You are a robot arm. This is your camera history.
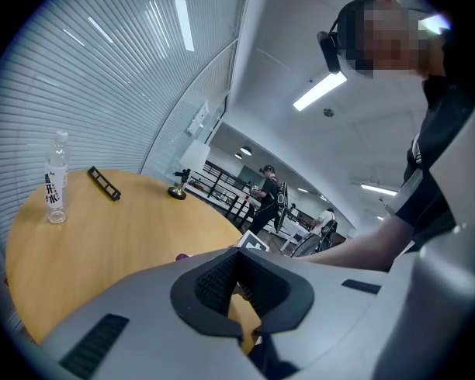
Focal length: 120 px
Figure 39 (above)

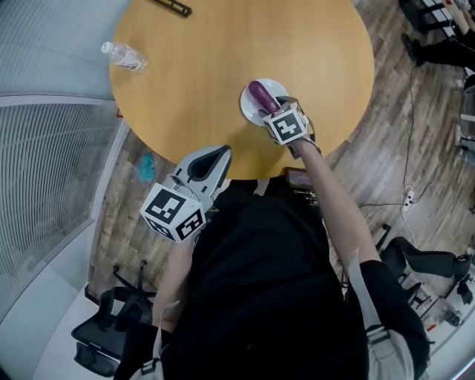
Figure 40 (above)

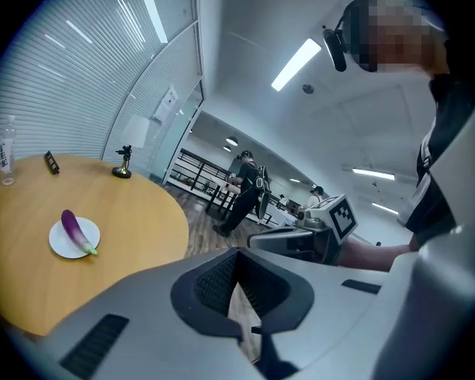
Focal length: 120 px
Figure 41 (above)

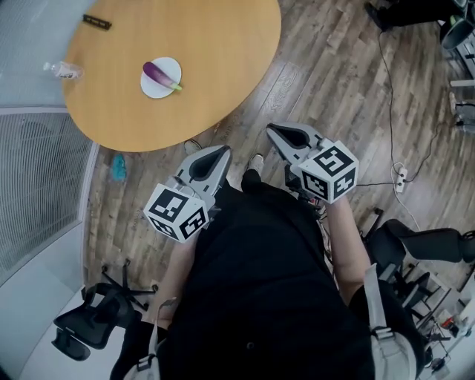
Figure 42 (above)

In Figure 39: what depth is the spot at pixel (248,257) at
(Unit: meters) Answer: 0.088 m
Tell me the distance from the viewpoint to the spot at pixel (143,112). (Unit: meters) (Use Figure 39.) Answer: 0.553 m
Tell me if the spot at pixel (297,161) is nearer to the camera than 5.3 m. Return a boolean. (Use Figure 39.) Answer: True
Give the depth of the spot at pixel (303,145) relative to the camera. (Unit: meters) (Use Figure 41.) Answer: 3.212 m
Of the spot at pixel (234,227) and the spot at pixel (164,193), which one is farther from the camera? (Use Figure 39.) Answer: The spot at pixel (234,227)
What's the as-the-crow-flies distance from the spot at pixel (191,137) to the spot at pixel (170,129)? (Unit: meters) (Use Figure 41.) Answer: 2.455 m
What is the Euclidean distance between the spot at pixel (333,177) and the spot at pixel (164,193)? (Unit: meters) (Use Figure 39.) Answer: 4.871 m
